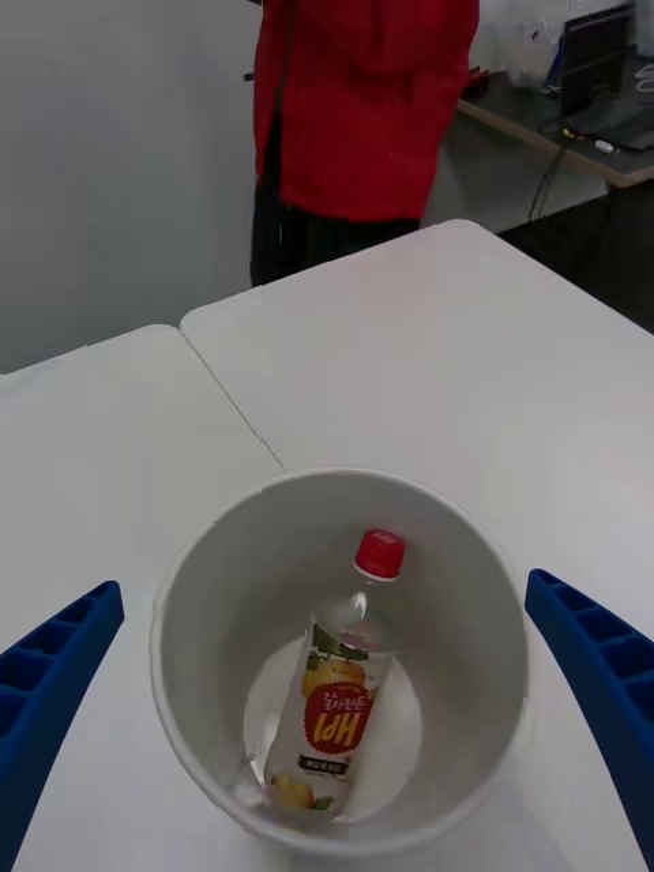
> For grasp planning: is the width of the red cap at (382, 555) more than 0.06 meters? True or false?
false
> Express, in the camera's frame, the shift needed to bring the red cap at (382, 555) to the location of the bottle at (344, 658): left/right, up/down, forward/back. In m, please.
left: 0.027 meters / down: 0.060 meters / back: 0.027 meters
